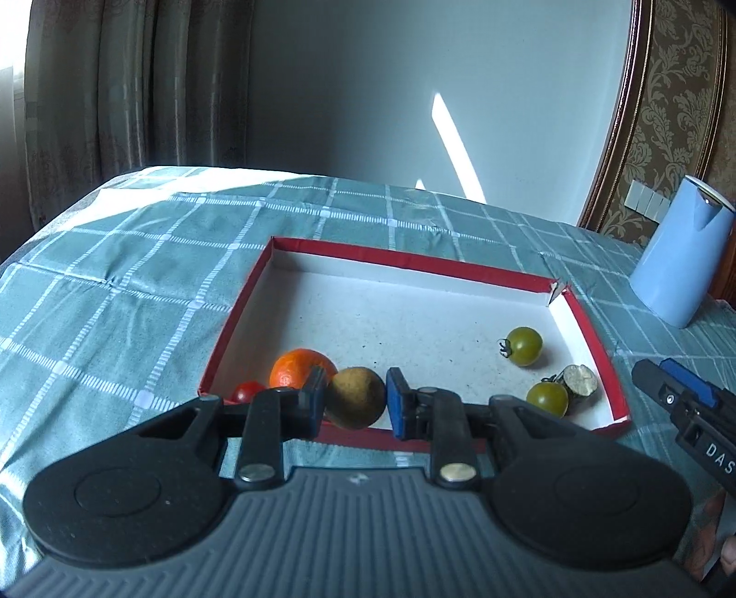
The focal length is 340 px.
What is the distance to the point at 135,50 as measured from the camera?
53.0cm

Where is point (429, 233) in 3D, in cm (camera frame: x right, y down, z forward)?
(9.6, -7.8, 45.3)

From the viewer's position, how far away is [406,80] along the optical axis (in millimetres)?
920

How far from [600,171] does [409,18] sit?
29.14 inches

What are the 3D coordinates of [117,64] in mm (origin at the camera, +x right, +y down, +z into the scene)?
(-553, -521, 504)

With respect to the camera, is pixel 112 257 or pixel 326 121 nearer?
pixel 112 257

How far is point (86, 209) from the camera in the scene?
392mm

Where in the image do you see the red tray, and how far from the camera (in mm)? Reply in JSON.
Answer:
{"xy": [593, 338], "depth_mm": 273}

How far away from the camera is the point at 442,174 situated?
105.7 centimetres

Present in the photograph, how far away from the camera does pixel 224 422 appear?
88 mm

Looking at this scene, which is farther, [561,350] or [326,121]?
[326,121]

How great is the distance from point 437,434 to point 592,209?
3.489 feet

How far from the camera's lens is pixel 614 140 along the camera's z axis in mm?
710

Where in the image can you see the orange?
(299, 370)

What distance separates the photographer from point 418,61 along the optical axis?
877mm

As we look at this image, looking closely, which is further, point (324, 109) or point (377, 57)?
point (324, 109)

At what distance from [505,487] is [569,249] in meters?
0.581

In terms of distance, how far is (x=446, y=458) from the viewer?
65 mm

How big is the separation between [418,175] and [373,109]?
0.878 ft
